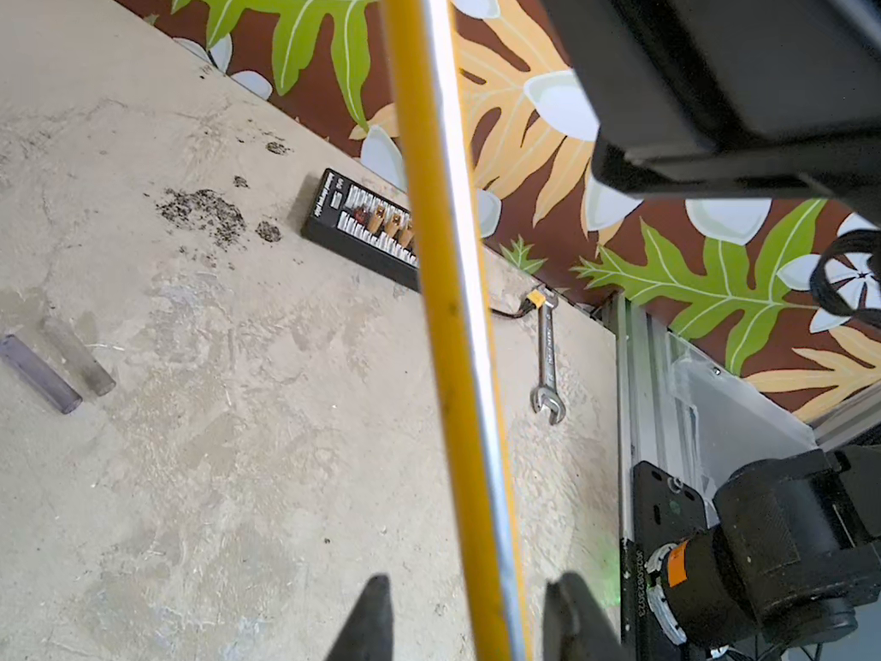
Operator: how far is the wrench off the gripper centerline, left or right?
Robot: 5.8 cm to the right
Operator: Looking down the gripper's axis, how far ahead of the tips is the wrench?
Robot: approx. 32.2 cm
